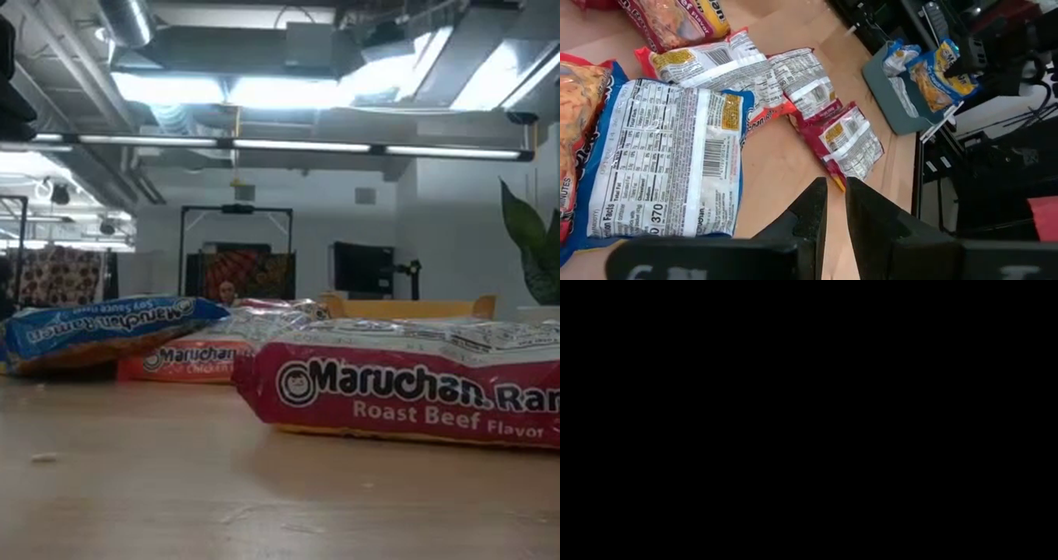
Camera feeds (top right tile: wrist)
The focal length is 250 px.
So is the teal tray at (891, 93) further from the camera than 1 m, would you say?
No.
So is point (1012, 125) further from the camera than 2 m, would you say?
Yes.
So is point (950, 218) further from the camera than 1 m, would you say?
Yes.
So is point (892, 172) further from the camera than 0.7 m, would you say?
No.
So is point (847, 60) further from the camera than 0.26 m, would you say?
Yes.
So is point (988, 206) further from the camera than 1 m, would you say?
Yes.
